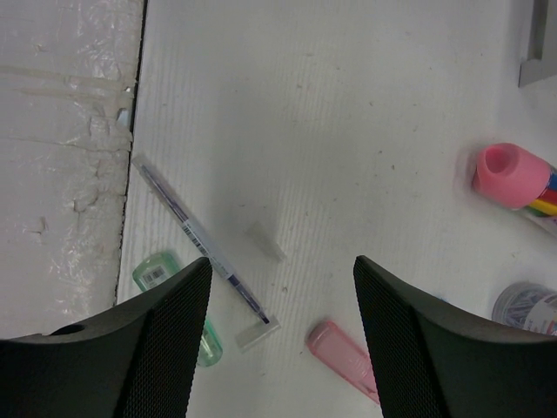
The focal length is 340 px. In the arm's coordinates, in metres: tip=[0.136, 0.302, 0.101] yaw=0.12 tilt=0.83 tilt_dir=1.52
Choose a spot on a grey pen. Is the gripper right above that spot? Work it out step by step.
Grey pen: at (200, 239)
Where the gripper would land: (258, 231)
Offset right in the picture ≈ -0.040 m
Offset up in the picture ≈ -0.004 m
Picture right, in the arm's axes = (cos(yaw), sin(yaw)) = (cos(0.12), sin(0.12)) = (0.993, 0.120)
Picture up, in the arm's axes = (-sin(yaw), cos(yaw)) = (-0.120, 0.993)
Move = offset right × picture right + offset up × picture up = -0.040 × (0.993, 0.120) + (-0.004) × (-0.120, 0.993) = (-0.039, -0.009) m
Goal = tip + move = (0.136, 0.302) + (-0.039, -0.009) = (0.097, 0.293) m
Distance to move = √((-0.039)² + (-0.009)²) = 0.040 m
Lined up (within 0.02 m)? 0.040 ≥ 0.02, so no
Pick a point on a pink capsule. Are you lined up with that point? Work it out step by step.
Pink capsule: at (344, 348)
Where the gripper would land: (258, 231)
Offset right in the picture ≈ 0.060 m
Offset up in the picture ≈ -0.086 m
Picture right, in the arm's axes = (cos(yaw), sin(yaw)) = (cos(0.12), sin(0.12)) = (0.993, 0.120)
Picture up, in the arm's axes = (-sin(yaw), cos(yaw)) = (-0.120, 0.993)
Move = offset right × picture right + offset up × picture up = 0.060 × (0.993, 0.120) + (-0.086) × (-0.120, 0.993) = (0.070, -0.078) m
Goal = tip + move = (0.136, 0.302) + (0.070, -0.078) = (0.206, 0.224) m
Distance to move = √(0.070² + (-0.078)²) = 0.105 m
Lined up (within 0.02 m)? 0.105 ≥ 0.02, so no
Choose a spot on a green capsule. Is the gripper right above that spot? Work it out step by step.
Green capsule: at (152, 272)
Where the gripper would land: (258, 231)
Offset right in the picture ≈ -0.070 m
Offset up in the picture ≈ -0.023 m
Picture right, in the arm's axes = (cos(yaw), sin(yaw)) = (cos(0.12), sin(0.12)) = (0.993, 0.120)
Picture up, in the arm's axes = (-sin(yaw), cos(yaw)) = (-0.120, 0.993)
Move = offset right × picture right + offset up × picture up = -0.070 × (0.993, 0.120) + (-0.023) × (-0.120, 0.993) = (-0.067, -0.031) m
Goal = tip + move = (0.136, 0.302) + (-0.067, -0.031) = (0.069, 0.271) m
Distance to move = √((-0.067)² + (-0.031)²) = 0.074 m
Lined up (within 0.02 m)? 0.074 ≥ 0.02, so no
